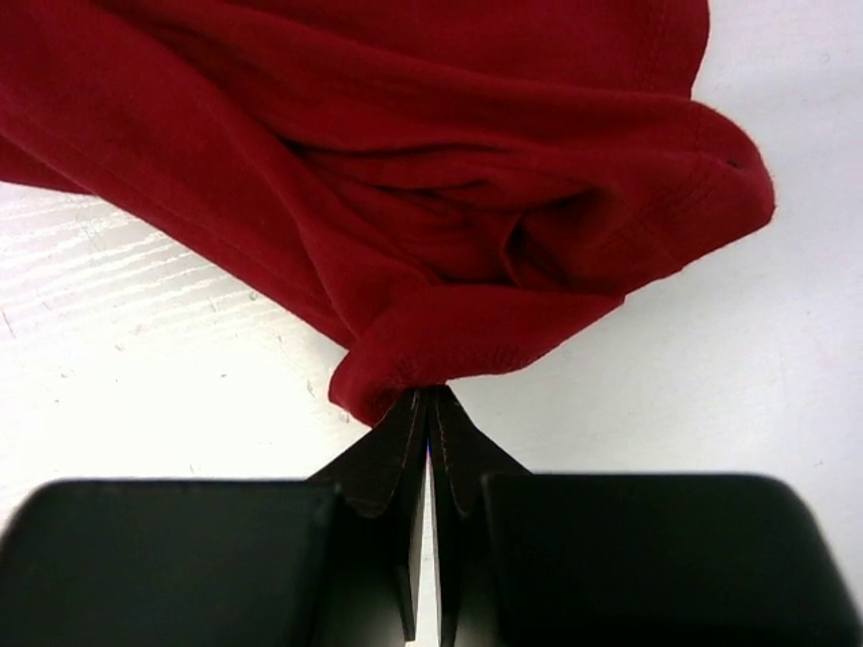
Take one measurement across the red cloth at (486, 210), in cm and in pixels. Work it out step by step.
True size ≈ 17.1 cm
Endpoints: (128, 210), (770, 210)
Size in the image = 770 − 128 = 642 px
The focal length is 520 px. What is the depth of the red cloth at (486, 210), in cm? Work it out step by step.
Depth = focal length × true size / size in the image = 520 × 17.1 / 642 = 13.9 cm
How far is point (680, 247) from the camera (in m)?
0.138
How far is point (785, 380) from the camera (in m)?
0.225
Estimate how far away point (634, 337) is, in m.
0.207
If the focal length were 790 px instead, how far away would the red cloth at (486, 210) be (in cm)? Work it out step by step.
Depth = focal length × true size / size in the image = 790 × 17.1 / 642 = 21.0 cm
